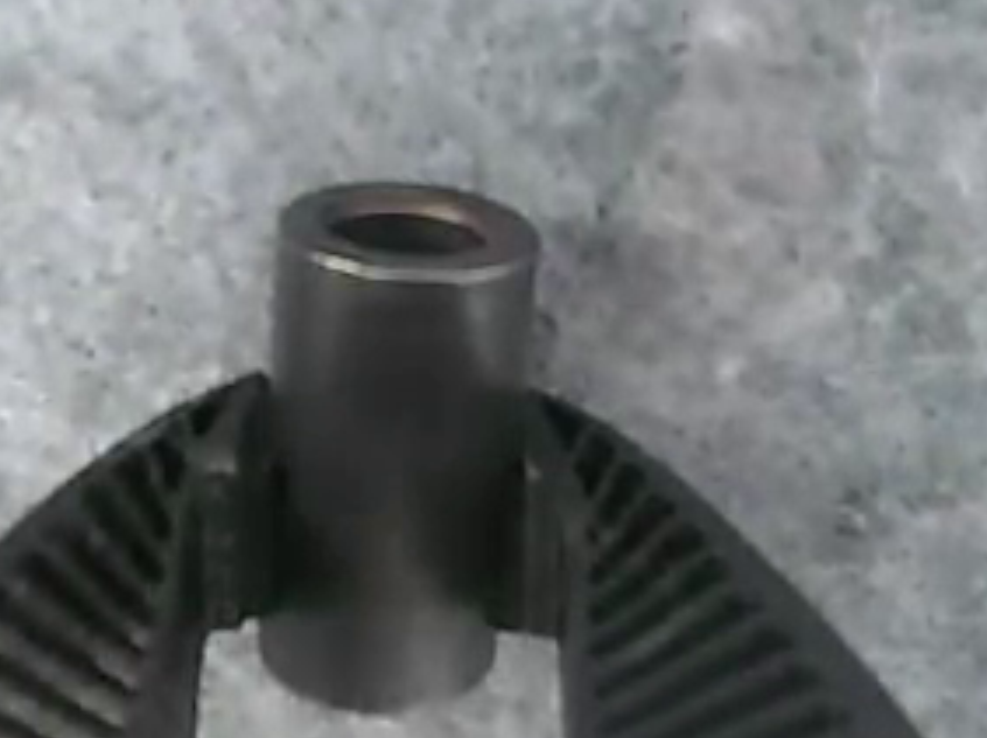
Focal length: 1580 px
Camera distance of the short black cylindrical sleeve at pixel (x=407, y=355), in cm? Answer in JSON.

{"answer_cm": 10.9}

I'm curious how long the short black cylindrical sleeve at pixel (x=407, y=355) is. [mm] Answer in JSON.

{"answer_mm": 39}

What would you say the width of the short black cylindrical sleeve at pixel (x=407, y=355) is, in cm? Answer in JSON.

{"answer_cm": 1.8}

